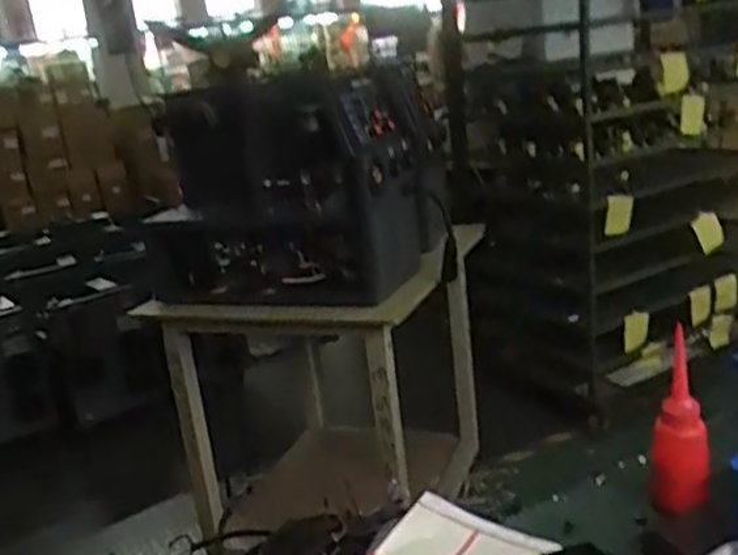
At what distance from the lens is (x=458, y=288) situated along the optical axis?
2032 millimetres

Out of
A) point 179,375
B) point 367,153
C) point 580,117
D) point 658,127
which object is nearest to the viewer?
point 367,153

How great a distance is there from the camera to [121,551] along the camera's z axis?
7.320ft

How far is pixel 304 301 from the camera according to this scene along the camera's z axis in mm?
1698

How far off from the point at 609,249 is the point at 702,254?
0.456 m

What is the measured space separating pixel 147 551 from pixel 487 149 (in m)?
1.647

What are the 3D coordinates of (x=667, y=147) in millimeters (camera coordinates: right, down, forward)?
(965, -420, 2547)

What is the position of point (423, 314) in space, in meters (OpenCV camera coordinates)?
(0.141, 0.097, 2.051)

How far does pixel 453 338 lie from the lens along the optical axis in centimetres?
214.8

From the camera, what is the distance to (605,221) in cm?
234.9

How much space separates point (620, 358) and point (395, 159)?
51.36 inches

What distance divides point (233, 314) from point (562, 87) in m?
1.594

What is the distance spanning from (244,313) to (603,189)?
3.933 feet

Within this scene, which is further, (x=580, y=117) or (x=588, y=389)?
(x=588, y=389)

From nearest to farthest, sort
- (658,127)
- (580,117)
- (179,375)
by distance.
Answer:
(179,375) → (580,117) → (658,127)

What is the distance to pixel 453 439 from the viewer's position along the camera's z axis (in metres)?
2.318

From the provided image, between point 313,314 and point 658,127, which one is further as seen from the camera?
point 658,127

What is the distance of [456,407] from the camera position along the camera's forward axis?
89.52 inches

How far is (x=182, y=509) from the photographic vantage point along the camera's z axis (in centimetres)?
238.3

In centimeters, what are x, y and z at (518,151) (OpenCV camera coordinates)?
(52.3, -44.1, 275.5)

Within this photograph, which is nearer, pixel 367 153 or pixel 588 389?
pixel 367 153

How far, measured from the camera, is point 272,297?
1.698 m

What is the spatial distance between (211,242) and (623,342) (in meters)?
1.424
